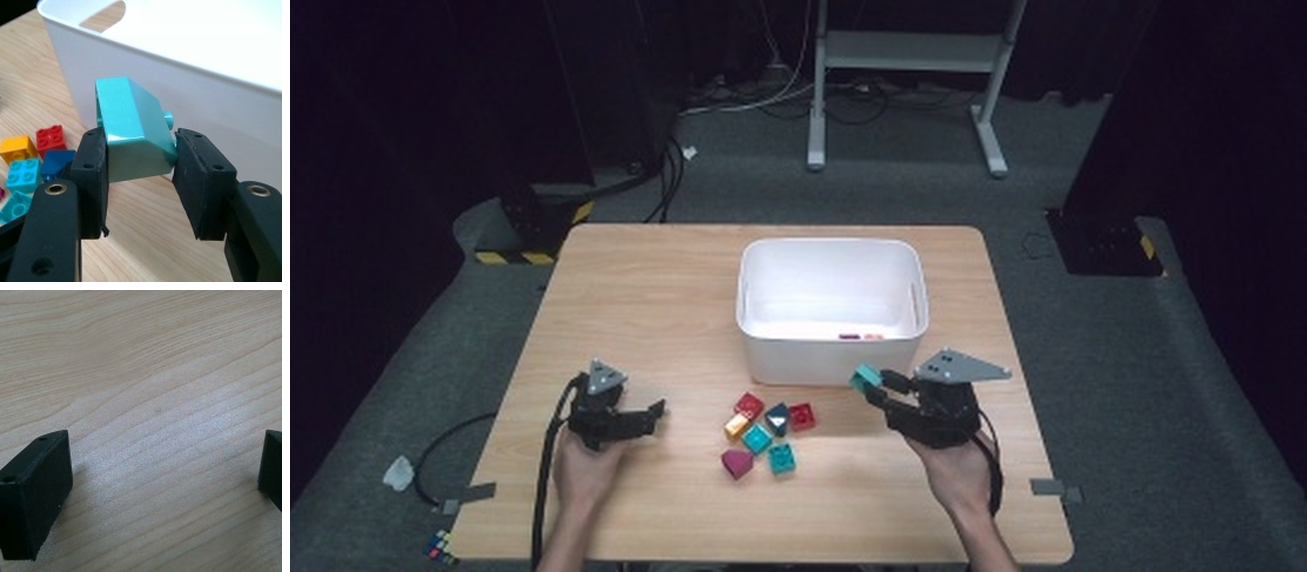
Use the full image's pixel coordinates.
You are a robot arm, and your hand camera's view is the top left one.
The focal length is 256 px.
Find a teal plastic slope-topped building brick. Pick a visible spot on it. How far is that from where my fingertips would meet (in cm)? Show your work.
Where the fingertips would meet: at (141, 155), depth ≈ 11.2 cm
Teal plastic slope-topped building brick: at (135, 133), depth ≈ 9.4 cm
Ahead = object depth - fingertip depth = 9.4 - 11.2 = -1.8 cm
Right of the fingertips ≈ -0.4 cm
Down from the fingertips ≈ -0.9 cm
Distance = √(ahead² + right² + down²) = √((-1.8)² + (-0.4)² + (-0.9)²) = 2.1 cm
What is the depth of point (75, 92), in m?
0.259
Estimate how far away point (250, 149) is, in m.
0.152
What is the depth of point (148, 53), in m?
0.150
